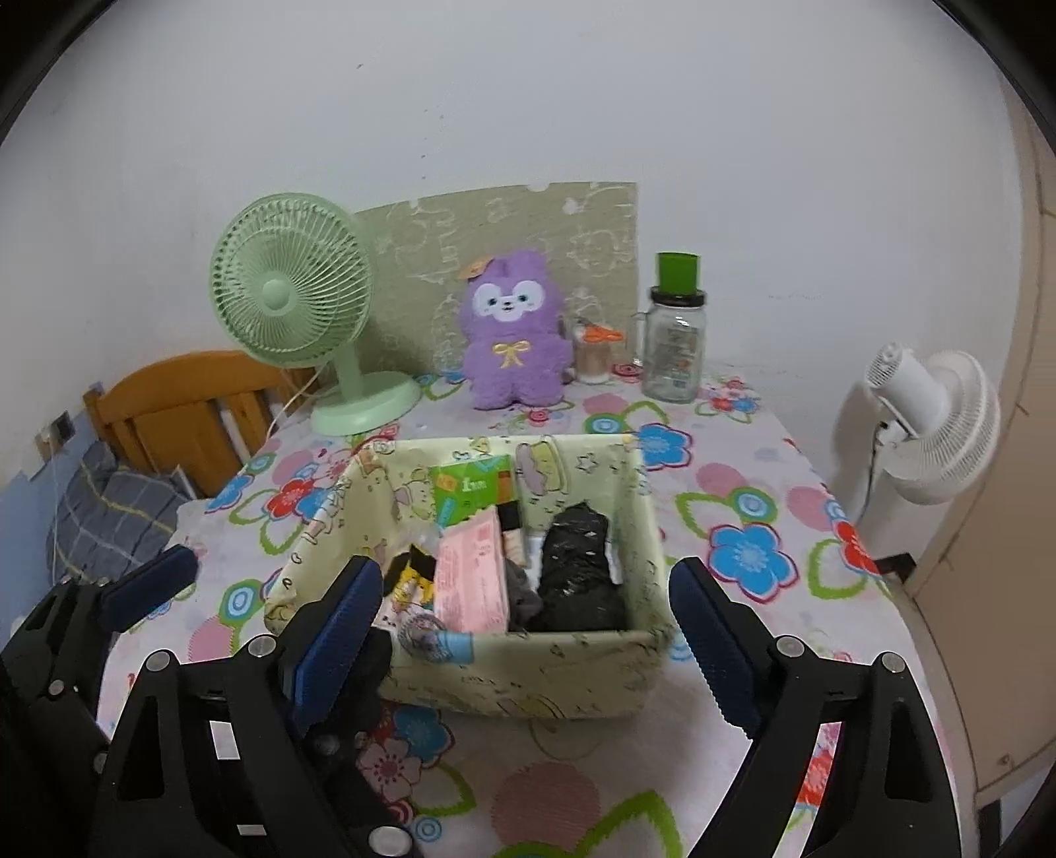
Input: If the image is given a quarter turn counterclockwise, would the pink packet at pixel (470, 600) end up above or below the green desk fan?
Output: above
Input: Were the wrist camera rolled upside down about its lens axis, would the green desk fan show up to the left or right of the pink packet at pixel (470, 600)?
Output: right
